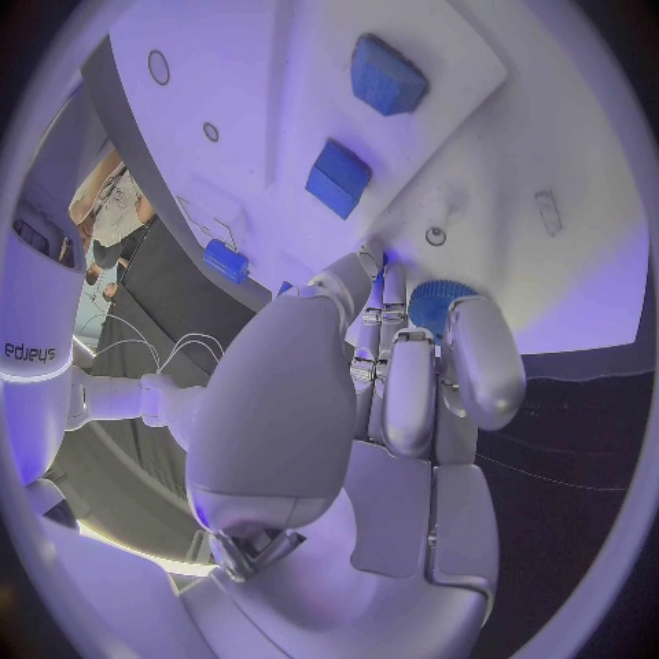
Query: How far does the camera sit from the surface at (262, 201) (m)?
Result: From where the picture was taken, the surface at (262, 201) is about 0.126 metres away.
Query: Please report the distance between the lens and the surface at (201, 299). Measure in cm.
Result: Measured from the camera, the surface at (201, 299) is 100.7 centimetres away.
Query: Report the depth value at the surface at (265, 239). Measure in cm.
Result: In camera coordinates, the surface at (265, 239) has a depth of 17.7 centimetres.
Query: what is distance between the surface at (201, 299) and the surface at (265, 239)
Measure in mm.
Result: The actual distance between the surface at (201, 299) and the surface at (265, 239) is close to 1133 millimetres.
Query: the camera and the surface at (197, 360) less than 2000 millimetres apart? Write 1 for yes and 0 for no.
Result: 1
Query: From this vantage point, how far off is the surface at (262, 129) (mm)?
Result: Along the camera's viewing axis, the surface at (262, 129) is 70 millimetres out.
